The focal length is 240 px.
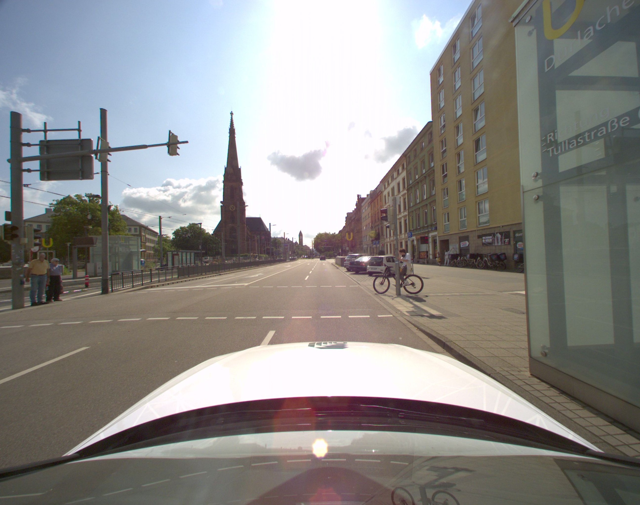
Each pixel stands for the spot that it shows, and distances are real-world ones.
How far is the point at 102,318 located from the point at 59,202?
86765 mm

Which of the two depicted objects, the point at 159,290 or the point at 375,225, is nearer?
the point at 159,290

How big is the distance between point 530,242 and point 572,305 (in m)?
0.74

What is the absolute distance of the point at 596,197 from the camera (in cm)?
209

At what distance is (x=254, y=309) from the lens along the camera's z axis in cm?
666

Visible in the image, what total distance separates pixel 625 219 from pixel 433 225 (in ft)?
97.4

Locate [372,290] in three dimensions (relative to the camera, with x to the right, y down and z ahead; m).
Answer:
(2.00, 1.62, 9.99)

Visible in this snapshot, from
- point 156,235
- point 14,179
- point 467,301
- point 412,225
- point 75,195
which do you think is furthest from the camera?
point 75,195

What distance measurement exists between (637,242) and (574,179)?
0.73 meters

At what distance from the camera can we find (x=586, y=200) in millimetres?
2151

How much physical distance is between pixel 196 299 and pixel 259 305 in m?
2.95

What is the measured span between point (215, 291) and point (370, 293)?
22.2ft

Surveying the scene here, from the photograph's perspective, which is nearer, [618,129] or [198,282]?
[618,129]

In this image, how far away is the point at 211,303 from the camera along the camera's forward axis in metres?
7.53

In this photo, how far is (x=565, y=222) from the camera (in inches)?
90.8

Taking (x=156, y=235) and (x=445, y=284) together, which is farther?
(x=156, y=235)

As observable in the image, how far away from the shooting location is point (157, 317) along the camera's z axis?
19.4 ft

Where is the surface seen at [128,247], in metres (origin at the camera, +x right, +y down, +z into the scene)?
(-21.96, -0.39, 26.81)

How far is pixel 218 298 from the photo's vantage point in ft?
27.7

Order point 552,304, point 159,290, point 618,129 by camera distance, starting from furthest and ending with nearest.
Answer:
point 159,290 → point 552,304 → point 618,129

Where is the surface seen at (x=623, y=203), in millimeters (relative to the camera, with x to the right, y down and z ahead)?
(2358, -370, 1888)

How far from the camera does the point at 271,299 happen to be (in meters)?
8.14

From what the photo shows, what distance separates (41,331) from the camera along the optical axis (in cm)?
519
